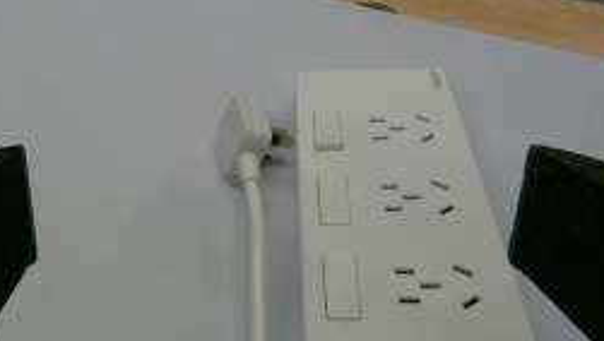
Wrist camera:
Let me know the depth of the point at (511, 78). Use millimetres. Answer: 343 mm.
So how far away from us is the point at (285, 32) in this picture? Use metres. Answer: 0.374 m.
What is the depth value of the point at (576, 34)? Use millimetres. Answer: 404 mm.
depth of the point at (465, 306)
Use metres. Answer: 0.221 m.
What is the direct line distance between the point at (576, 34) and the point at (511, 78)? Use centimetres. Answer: 10.0 cm.
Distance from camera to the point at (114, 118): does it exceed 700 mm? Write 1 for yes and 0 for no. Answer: 0
